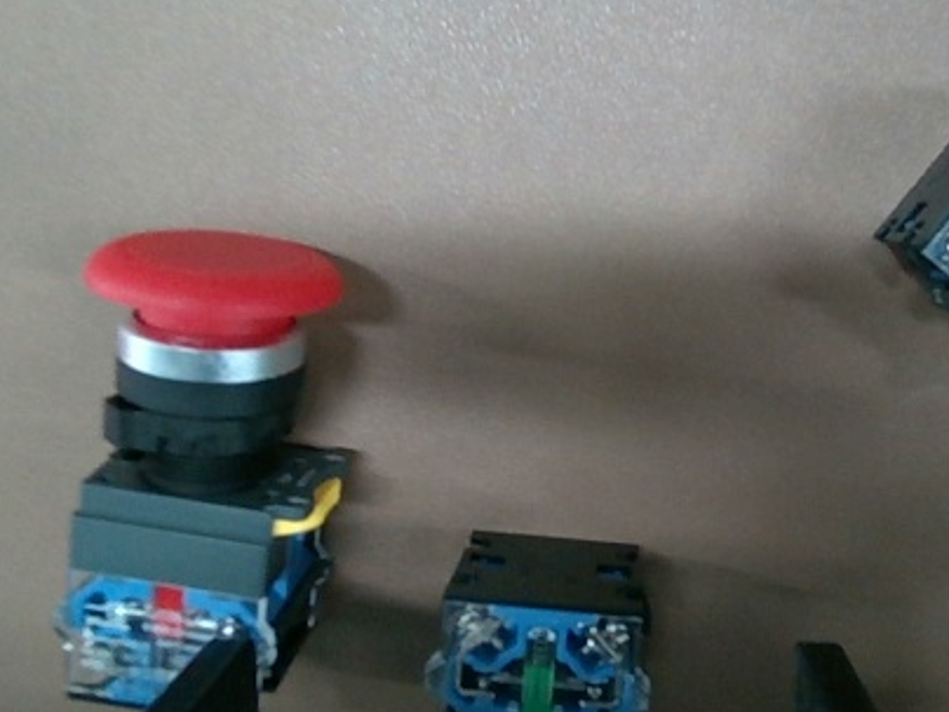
measured fingertip distance to the blocky red-capped button:
85 millimeters
